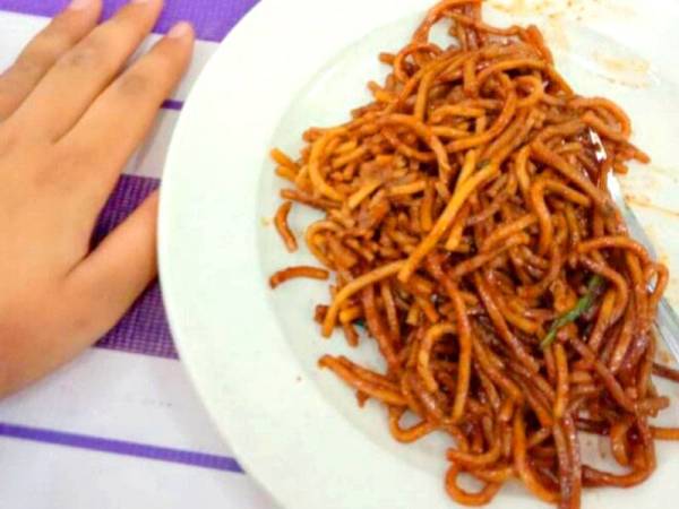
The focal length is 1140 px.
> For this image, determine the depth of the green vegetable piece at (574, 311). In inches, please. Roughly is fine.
16 inches
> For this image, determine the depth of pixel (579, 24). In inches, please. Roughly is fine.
18 inches
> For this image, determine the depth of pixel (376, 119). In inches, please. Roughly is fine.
17 inches
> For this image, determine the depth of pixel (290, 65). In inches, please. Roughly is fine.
18 inches
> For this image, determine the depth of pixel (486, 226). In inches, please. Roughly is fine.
17 inches
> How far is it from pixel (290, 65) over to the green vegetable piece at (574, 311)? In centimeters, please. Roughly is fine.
14 centimeters
